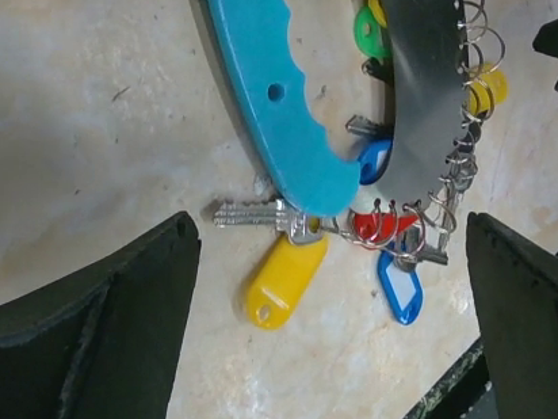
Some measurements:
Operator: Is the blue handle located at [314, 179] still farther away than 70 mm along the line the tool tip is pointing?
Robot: No.
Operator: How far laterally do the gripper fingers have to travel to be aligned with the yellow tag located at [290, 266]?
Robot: 1.6 cm to the left.
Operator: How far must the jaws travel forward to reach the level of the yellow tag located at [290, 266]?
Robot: Around 1.8 cm.
